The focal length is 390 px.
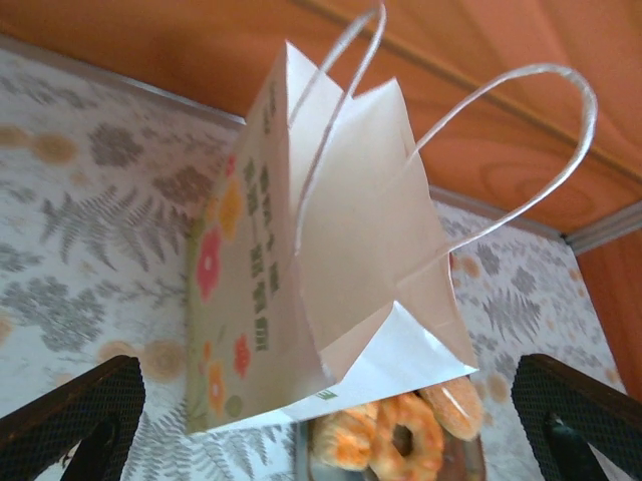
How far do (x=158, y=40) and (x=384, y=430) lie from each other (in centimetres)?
52.7

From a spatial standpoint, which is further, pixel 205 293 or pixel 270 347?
pixel 205 293

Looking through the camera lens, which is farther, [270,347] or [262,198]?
[262,198]

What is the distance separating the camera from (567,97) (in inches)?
22.66

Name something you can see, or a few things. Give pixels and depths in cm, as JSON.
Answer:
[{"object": "paper bag", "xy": [300, 280], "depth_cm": 17.1}, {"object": "doughnut", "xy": [407, 441], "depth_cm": 45.1}]

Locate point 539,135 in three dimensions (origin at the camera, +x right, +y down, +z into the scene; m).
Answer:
(0.360, -0.172, 0.641)

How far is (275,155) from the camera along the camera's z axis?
230mm

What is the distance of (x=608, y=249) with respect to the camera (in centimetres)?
85.2

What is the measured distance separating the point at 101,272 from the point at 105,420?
0.34 m

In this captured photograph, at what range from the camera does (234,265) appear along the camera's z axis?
11.37 inches

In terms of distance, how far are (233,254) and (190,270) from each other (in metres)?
0.13

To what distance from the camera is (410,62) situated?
0.52 metres

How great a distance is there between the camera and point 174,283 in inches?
16.10

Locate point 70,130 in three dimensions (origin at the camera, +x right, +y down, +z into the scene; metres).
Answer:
(-0.277, -0.120, 0.427)

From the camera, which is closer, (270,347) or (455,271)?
(270,347)

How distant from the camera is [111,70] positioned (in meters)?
0.51

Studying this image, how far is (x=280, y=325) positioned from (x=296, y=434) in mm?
253

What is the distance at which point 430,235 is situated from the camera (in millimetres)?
240
